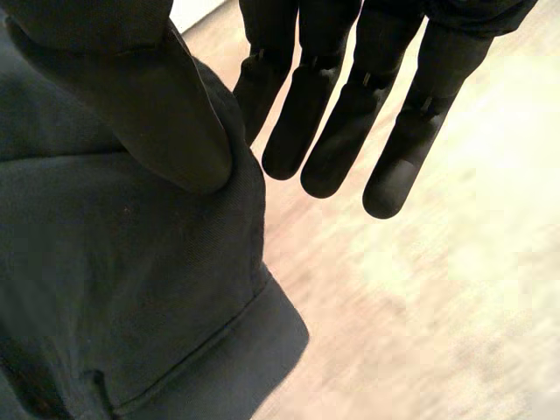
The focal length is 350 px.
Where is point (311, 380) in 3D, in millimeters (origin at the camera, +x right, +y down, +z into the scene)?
(64, 327, 649)

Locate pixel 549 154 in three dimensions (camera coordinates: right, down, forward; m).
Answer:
(0.531, -0.103, 0.664)

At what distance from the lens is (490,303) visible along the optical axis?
2.024ft

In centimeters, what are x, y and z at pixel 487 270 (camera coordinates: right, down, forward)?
(38.8, 11.7, 62.9)

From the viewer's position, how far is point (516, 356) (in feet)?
1.938

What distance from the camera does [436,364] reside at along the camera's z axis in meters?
0.615

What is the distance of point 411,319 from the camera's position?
63.6cm

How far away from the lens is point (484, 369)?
0.598m

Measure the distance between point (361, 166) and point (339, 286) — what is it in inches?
10.21

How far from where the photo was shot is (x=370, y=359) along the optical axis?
2.084 ft

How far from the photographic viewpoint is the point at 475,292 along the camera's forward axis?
24.62 inches

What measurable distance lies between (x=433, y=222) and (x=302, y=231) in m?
0.263

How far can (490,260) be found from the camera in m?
0.632

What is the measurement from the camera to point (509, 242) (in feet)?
2.074

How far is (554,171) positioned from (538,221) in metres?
0.108

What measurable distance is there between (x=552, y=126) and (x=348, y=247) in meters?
0.471

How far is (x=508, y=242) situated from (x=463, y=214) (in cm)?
9.1

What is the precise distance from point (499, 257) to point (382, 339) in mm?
262
